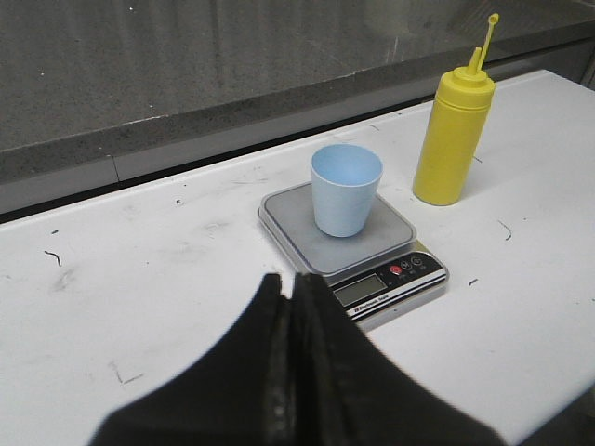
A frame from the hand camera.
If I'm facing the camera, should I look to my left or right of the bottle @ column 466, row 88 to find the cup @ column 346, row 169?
Right
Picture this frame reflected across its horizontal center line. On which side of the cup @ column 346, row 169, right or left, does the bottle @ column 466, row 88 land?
Right
